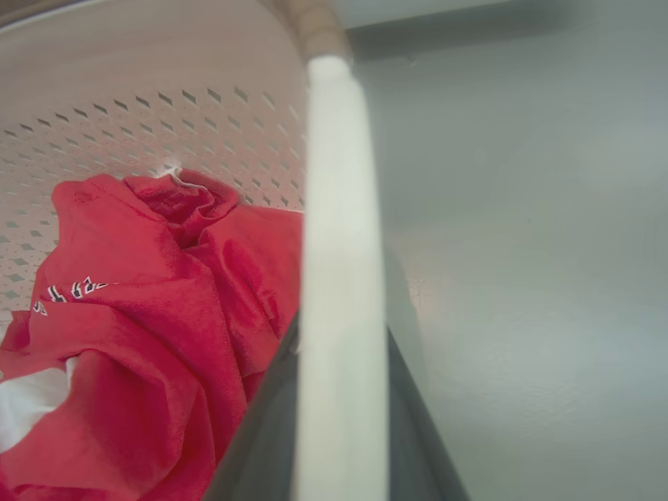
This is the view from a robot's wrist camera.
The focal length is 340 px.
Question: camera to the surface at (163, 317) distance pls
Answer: 5.7 inches

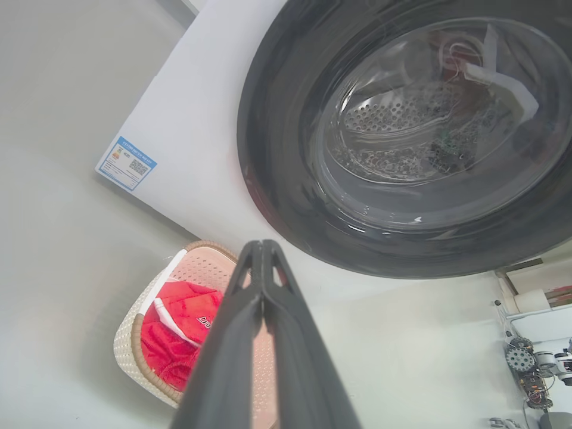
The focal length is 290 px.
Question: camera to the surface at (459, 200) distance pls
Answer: 17.8 inches

